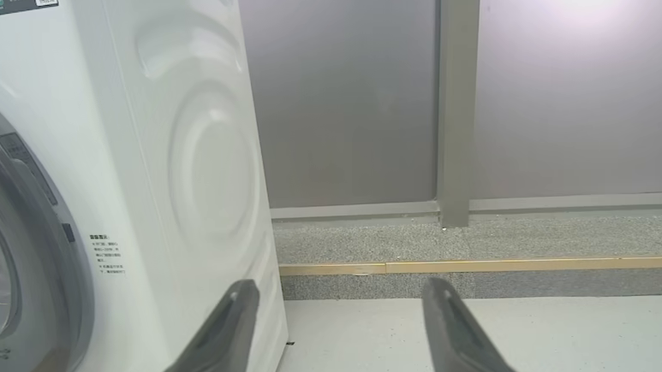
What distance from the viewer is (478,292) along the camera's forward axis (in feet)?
3.59

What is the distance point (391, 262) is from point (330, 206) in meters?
0.34

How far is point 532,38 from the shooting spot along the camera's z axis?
1181 mm

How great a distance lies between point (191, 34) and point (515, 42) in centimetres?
93.8

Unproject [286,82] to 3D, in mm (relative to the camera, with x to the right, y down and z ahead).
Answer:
(-130, -301, 1272)

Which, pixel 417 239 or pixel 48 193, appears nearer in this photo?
pixel 48 193

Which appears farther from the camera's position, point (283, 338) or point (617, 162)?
point (617, 162)

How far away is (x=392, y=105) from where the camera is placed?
4.156 feet

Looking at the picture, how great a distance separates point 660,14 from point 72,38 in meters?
1.37

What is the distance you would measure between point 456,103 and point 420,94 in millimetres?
110

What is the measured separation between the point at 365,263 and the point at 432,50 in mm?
624

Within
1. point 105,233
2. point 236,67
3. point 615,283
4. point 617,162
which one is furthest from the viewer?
point 617,162

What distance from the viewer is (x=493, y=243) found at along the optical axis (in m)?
1.16

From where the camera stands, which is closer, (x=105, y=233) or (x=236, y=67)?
(x=105, y=233)

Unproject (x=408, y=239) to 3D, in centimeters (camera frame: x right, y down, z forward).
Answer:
(22.9, 15.9, 122.5)

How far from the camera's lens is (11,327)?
493 millimetres

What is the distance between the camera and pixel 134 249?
0.45 metres

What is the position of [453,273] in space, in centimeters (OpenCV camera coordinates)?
(32.2, 23.0, 108.4)

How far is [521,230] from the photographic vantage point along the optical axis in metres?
1.22

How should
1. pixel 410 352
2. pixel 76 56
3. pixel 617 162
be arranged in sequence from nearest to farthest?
1. pixel 76 56
2. pixel 410 352
3. pixel 617 162

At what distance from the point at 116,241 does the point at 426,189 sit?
1036 millimetres

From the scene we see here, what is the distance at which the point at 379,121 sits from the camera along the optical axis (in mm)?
1284

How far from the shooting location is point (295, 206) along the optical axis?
1386mm
